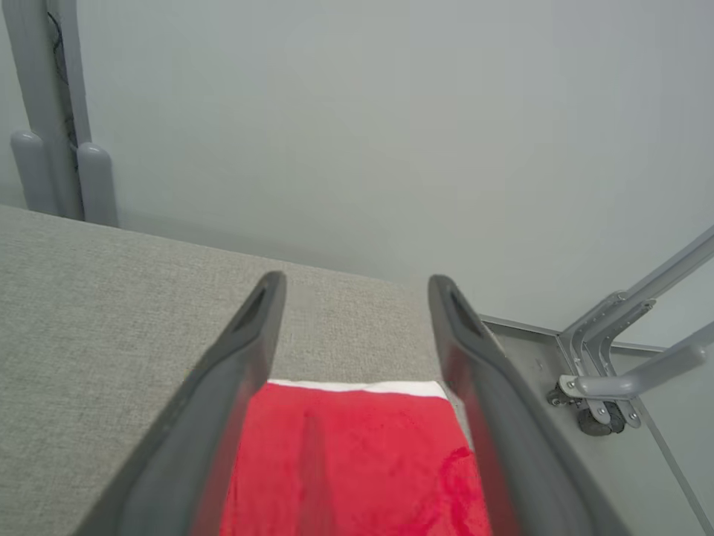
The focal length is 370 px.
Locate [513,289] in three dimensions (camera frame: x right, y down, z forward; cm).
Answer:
(32.7, 4.4, 75.6)

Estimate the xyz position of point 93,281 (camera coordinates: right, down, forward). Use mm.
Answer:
(-164, 8, 224)

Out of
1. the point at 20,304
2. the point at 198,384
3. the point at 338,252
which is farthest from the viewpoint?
the point at 338,252

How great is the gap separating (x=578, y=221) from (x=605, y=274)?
182 millimetres

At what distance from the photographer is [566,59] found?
44.7 cm

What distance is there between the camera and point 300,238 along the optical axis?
0.62m

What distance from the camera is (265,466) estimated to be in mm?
179

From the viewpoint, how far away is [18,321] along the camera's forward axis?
0.625 ft

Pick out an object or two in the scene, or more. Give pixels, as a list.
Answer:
- garment (363, 461)

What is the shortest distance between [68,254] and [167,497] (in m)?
0.24

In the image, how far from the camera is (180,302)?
23.4cm

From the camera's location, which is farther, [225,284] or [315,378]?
[225,284]

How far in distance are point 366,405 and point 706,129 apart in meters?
0.68

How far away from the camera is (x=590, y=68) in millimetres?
455

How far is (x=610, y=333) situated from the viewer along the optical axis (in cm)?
72.8

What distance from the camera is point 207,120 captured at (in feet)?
1.54

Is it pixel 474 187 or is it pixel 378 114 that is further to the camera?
pixel 474 187

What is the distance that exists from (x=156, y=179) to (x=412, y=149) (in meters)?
0.37
